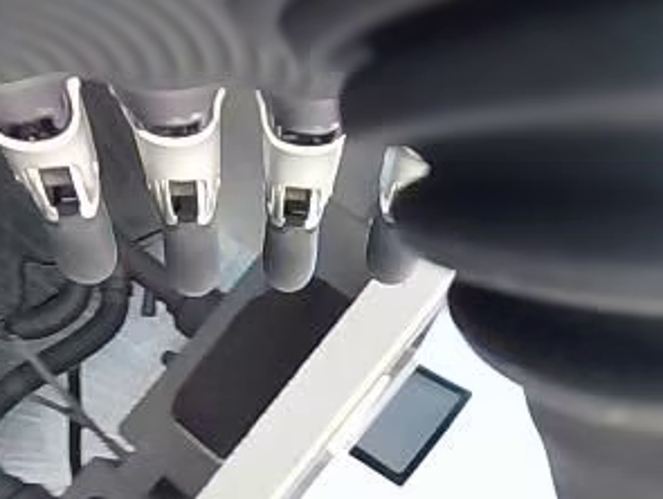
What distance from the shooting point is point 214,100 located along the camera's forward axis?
103mm

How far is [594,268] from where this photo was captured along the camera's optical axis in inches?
2.00

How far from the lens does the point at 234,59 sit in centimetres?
6.4

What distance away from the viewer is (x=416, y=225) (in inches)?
2.43

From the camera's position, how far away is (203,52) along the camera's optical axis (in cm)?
6.4

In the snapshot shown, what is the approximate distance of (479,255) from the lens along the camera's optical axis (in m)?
0.058

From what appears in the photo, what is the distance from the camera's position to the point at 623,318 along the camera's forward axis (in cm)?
5.8

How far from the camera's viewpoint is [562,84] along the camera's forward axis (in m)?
0.047

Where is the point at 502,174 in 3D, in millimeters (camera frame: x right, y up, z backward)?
(14, 6, -55)

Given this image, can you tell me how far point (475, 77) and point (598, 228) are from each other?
0.55 inches

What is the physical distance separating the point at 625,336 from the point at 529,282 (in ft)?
0.034

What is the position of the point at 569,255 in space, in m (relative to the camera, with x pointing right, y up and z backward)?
(0.018, -0.001, -0.052)

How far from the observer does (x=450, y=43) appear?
2.03 inches

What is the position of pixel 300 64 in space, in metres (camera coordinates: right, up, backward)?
(-0.003, 0.016, -0.061)
